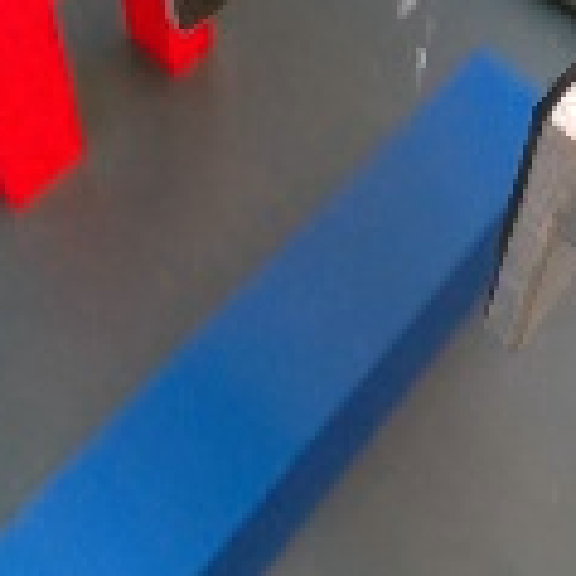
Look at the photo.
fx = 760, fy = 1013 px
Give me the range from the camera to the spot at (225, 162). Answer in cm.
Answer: Estimated at 27.1 cm.
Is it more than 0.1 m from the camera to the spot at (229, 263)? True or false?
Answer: true
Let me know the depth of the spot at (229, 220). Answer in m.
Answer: It's 0.259 m away.
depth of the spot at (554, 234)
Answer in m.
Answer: Looks like 0.124 m.
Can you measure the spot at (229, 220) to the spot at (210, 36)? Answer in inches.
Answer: Best guess: 2.7 in.
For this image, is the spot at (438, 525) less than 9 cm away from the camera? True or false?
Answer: false
